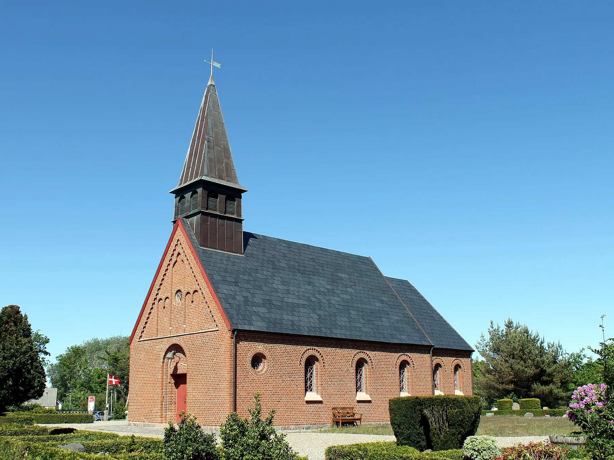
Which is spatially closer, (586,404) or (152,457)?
(586,404)

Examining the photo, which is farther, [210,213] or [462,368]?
[462,368]

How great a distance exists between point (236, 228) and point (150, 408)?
10062 mm

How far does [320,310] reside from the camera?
2906 cm

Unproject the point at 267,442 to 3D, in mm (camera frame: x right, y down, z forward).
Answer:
(-782, 4240, 11187)

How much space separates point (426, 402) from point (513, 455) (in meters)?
3.32

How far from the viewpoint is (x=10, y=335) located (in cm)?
2355

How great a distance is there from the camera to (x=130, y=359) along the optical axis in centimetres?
3071

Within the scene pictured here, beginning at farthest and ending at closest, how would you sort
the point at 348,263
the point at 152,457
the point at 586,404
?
the point at 348,263, the point at 152,457, the point at 586,404

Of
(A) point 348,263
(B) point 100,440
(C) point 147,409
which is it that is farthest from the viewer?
(A) point 348,263

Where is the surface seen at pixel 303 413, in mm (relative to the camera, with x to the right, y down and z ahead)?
(-187, 8547, 26139)

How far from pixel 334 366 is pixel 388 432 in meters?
5.22

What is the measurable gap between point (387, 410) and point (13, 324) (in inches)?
732

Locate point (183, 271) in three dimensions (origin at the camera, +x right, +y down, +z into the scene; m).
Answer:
(-6.20, 2.11, 28.09)

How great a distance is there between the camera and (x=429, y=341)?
109 ft

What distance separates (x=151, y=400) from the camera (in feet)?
92.4

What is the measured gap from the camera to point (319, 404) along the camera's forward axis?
88.1ft

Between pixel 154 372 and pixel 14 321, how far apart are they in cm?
731

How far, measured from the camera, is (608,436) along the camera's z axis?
9706mm

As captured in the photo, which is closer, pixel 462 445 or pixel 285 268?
pixel 462 445

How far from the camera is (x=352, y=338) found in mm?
28730

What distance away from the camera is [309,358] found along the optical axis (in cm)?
2728

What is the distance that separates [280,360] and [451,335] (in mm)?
14638
